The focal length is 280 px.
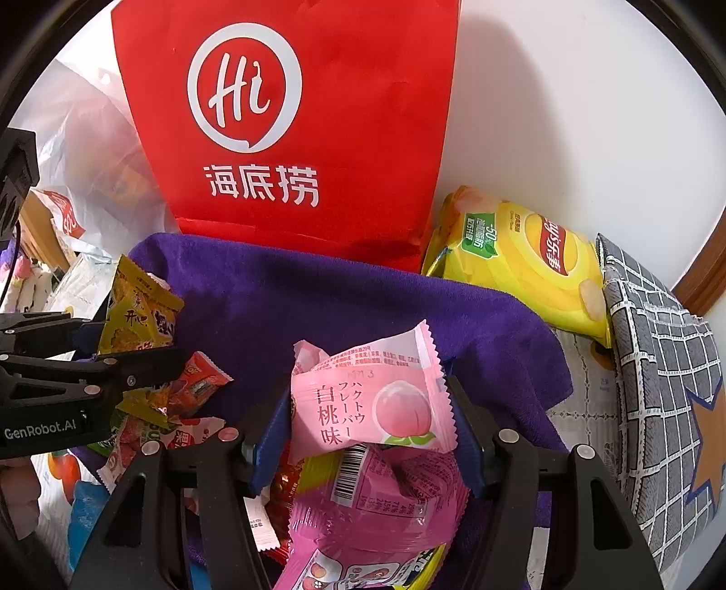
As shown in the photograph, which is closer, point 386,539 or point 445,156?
point 386,539

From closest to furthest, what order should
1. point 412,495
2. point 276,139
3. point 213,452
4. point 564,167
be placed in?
point 213,452
point 412,495
point 276,139
point 564,167

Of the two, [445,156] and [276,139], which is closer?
[276,139]

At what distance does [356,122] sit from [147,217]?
23.9cm

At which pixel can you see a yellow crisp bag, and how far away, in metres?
(522, 259), 0.186 metres

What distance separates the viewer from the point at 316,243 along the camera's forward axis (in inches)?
7.21

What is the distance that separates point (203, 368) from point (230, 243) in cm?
9.8

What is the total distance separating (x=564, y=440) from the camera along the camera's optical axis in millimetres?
145

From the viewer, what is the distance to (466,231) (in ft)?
0.63

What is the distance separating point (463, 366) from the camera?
6.42 inches

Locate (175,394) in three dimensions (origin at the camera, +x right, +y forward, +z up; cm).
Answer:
(-11.8, 13.5, -5.2)

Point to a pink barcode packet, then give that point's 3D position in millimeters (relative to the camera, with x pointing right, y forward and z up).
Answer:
(386,495), at (6, 84, -67)

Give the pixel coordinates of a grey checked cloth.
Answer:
(658, 386)

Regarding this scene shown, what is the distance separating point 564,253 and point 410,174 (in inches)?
6.39

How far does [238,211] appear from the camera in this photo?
0.18 metres

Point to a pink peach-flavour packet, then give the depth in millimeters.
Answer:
(372,400), 94 millimeters

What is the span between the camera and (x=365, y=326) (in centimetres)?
19.0

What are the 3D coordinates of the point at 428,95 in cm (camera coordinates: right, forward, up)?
(2.5, 9.2, 9.2)

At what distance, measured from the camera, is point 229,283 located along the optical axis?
0.686 ft

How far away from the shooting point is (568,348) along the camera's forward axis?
188mm

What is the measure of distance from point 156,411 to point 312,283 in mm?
135
